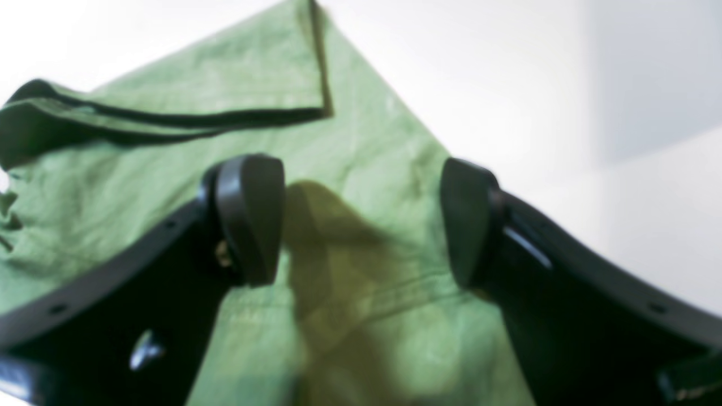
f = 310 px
Input: How far into the scene is the spot at 104,237, counting from the camera? Tell me briefly.
Output: It's roughly 0.114 m from the lens.
Input: Say the depth of the t-shirt seen at 361,146. Tell me briefly.
Output: It's 0.112 m away.
Input: Find the depth of the spot at 635,217. Tell me briefly.
Output: 0.111 m from the camera.
